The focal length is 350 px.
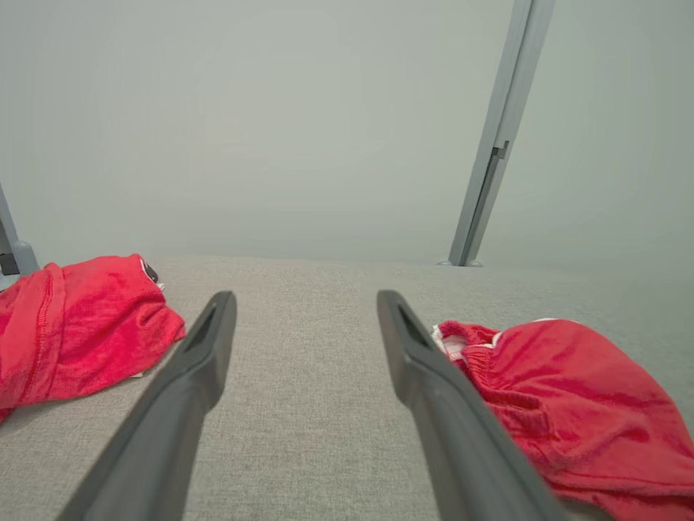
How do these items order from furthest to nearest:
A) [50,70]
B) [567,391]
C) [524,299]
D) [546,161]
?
[546,161], [50,70], [524,299], [567,391]

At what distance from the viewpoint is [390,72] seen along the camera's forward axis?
653 millimetres

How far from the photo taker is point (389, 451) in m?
0.228

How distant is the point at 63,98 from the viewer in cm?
61.1

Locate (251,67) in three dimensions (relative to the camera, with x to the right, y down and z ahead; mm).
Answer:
(-169, -343, 627)

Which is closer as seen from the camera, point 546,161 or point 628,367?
point 628,367

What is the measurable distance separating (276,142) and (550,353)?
58.9 centimetres

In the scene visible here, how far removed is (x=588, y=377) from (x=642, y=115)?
71.5cm

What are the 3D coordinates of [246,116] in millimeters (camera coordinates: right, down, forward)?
(-190, -271, 661)

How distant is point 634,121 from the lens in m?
0.725

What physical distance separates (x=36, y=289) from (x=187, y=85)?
48.7 cm

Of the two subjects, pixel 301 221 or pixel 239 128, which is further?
pixel 301 221

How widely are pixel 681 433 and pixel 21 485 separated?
1.392 ft

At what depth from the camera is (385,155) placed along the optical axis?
2.350 ft

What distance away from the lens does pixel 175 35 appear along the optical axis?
1.941ft

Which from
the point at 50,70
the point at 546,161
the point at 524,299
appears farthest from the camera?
the point at 546,161

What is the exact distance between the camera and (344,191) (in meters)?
0.741

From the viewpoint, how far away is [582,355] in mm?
266

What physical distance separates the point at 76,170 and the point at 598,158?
1057 mm

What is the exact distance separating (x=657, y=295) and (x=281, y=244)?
632 mm

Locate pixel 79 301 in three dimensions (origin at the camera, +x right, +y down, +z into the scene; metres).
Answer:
(-0.216, 0.033, 0.263)

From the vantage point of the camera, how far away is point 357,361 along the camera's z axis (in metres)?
0.298
